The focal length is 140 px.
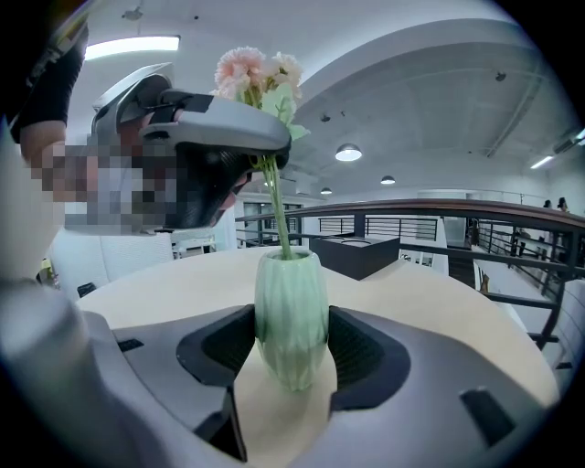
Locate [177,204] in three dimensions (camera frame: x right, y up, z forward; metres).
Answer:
(-0.087, 0.023, 0.085)

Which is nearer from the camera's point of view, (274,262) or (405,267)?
(274,262)

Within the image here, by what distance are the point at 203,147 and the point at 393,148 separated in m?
5.006

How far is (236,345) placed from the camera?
74 mm

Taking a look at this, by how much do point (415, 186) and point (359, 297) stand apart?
5.491 meters

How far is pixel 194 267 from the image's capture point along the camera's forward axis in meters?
0.419

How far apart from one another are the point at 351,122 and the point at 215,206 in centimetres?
375.3

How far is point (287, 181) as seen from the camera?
4649 millimetres

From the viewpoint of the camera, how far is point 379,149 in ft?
10.988

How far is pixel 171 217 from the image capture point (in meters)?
0.085

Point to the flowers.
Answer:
(257, 69)

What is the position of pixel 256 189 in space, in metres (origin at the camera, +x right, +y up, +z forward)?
(-1.376, 1.698, 4.973)

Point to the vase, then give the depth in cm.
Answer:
[291,314], 8.2 cm

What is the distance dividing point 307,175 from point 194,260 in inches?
199.22

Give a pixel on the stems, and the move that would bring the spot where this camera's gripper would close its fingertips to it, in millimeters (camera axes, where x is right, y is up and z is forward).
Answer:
(280, 211), offset (-3, 71, -3)

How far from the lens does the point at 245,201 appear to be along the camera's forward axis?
505.4 centimetres

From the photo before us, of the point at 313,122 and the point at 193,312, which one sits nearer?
the point at 193,312

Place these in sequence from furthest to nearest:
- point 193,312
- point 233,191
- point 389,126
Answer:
point 389,126 → point 193,312 → point 233,191

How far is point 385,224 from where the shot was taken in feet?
15.808

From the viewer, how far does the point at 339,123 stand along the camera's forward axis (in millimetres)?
2579
